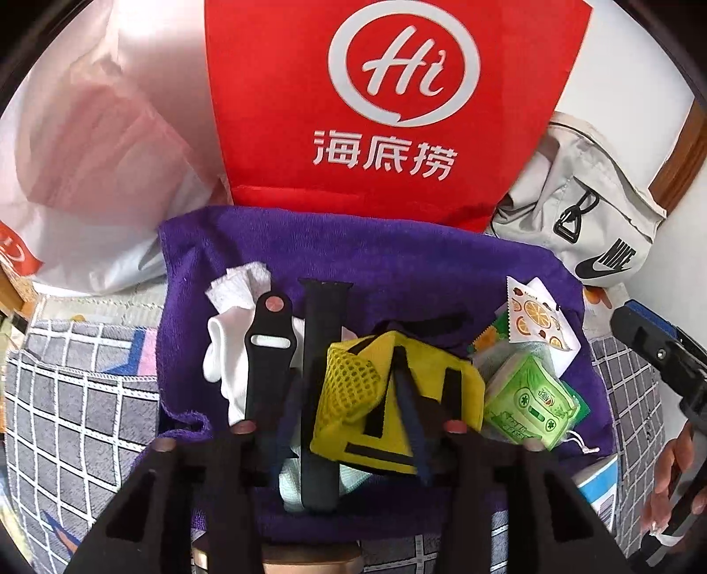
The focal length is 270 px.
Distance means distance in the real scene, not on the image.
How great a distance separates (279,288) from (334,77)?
0.483ft

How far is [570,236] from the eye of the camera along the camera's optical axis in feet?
0.667

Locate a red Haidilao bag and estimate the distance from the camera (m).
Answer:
[398, 111], 0.129 m

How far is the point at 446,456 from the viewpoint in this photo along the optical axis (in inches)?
2.74

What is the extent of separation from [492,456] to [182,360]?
0.156 m

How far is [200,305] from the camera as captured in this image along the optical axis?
0.158m

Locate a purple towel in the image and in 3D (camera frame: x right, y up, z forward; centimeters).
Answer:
(398,274), at (4.0, 2.6, 21.5)

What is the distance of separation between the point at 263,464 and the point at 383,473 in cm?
7.4

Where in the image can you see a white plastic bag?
[89,155]

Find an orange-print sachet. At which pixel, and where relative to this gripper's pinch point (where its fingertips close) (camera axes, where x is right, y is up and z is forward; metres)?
[535,318], offset (0.138, 0.026, 0.036)

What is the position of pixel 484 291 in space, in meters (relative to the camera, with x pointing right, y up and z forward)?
(0.120, 0.014, 0.220)

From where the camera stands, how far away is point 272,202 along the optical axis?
19.3cm

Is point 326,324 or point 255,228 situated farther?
point 255,228

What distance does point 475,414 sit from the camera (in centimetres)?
14.2

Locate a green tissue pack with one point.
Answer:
[530,406]

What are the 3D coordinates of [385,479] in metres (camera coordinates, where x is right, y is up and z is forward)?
(0.022, -0.107, 0.142)

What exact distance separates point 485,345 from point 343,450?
13.6 cm

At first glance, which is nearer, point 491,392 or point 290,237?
point 491,392

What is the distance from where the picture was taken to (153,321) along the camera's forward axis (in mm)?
171

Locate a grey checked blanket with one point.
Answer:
(80, 398)

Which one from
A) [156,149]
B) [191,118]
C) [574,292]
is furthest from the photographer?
[574,292]

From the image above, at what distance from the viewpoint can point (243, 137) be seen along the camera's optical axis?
142mm

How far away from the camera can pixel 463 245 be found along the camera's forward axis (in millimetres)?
213
